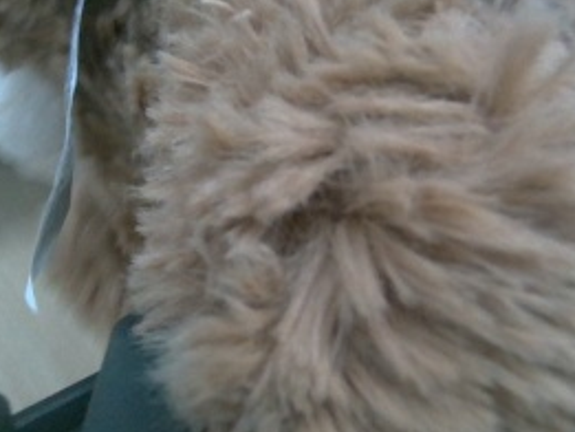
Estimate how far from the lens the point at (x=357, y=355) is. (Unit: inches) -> Estimated at 2.4 inches.
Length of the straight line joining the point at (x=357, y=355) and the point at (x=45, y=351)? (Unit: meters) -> roughly 0.135 meters
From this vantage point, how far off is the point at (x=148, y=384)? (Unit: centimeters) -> Roughly 6.6 centimeters from the viewpoint.
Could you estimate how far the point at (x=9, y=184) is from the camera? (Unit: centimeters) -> 20.3 centimeters or so.
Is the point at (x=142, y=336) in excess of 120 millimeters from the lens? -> No.
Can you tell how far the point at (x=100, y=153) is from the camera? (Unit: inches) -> Somewhere near 5.0 inches.
